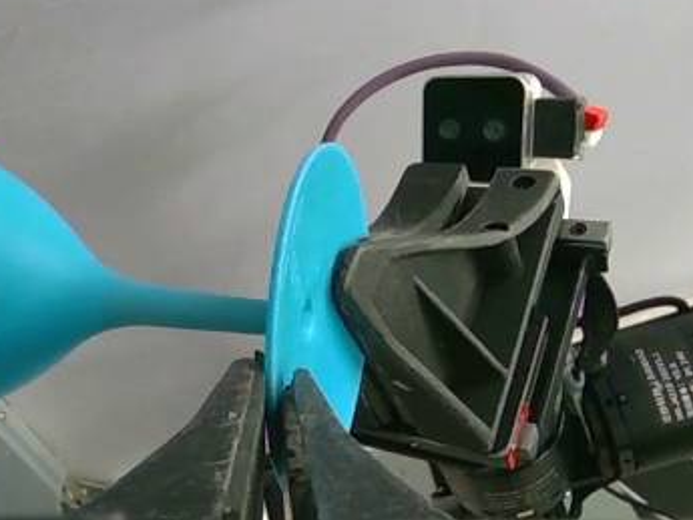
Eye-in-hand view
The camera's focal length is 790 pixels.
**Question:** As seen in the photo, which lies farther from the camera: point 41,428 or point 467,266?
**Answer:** point 41,428

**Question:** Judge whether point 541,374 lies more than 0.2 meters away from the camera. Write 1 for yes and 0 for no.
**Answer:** 1

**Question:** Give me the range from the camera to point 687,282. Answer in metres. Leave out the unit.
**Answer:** 0.708

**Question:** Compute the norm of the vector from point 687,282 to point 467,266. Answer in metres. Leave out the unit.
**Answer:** 0.540

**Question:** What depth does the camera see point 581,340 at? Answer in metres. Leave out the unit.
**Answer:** 0.318

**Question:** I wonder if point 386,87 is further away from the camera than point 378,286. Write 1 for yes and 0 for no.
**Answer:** 1

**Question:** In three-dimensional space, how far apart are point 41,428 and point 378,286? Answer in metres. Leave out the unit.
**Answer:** 0.679

